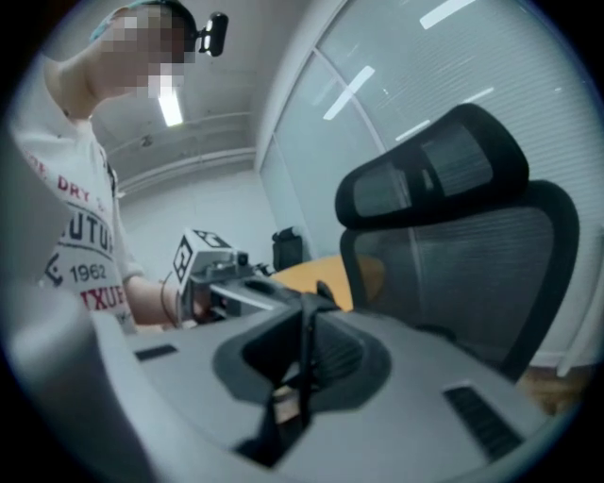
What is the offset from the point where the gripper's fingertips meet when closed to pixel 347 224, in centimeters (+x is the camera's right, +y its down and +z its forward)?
(11.2, -8.5, 23.3)

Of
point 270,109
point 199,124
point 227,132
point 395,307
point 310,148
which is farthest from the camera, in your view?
point 227,132

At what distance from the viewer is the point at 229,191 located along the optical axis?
2.364m

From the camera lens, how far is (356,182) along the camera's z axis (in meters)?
0.312

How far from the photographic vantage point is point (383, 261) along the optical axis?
1.085 ft

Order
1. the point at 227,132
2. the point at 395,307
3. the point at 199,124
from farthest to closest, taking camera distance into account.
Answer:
1. the point at 227,132
2. the point at 199,124
3. the point at 395,307

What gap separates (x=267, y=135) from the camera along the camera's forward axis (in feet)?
5.346

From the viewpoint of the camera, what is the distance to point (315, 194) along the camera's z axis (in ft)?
4.124

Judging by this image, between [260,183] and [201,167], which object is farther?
[260,183]

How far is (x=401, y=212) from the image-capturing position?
0.253m

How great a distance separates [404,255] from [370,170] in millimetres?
206

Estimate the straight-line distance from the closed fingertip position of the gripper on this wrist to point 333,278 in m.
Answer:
0.638

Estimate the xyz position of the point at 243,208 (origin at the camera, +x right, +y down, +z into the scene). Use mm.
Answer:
(-1117, -542, 2434)

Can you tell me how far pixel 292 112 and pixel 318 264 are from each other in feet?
4.674

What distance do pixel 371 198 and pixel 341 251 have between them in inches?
7.85

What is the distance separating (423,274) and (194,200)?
9.710 feet

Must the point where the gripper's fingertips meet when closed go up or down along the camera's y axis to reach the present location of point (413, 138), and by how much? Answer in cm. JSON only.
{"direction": "up", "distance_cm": 24.3}

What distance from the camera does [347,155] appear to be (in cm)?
82.1

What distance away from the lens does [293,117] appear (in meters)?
1.112

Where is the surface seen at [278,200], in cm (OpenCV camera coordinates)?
(-38.2, -55.5, 205.0)

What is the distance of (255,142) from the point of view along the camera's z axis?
6.923 ft

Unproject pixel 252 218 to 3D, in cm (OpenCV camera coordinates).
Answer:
(-94.7, -35.5, 248.3)

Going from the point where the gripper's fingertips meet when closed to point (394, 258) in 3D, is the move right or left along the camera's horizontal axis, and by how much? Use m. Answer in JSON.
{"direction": "right", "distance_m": 0.218}

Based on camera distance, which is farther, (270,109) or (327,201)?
(270,109)

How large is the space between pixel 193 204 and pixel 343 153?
252.9 cm

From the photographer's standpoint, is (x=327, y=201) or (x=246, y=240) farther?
(x=246, y=240)

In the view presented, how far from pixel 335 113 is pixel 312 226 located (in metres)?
1.015
